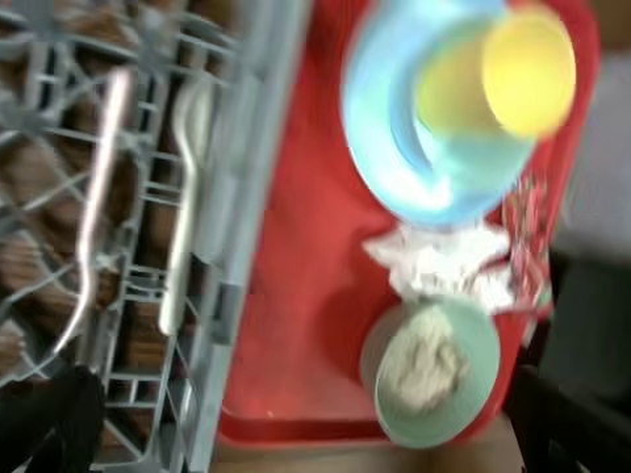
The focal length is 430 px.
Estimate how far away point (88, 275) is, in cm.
23.3
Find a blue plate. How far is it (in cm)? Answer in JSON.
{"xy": [435, 195], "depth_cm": 33.9}
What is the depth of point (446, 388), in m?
0.366
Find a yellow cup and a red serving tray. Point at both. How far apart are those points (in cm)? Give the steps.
Yellow cup: at (494, 86), depth ≈ 25.0 cm
Red serving tray: at (296, 405), depth ≈ 33.6 cm
Difference in the image plane ≈ 25.2 cm
Depth difference = 33.6 − 25.0 = 8.6 cm
Total distance = √(difference in the image plane² + depth difference²) = √(25.2² + 8.6²) = 26.6 cm
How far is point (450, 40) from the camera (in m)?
0.277
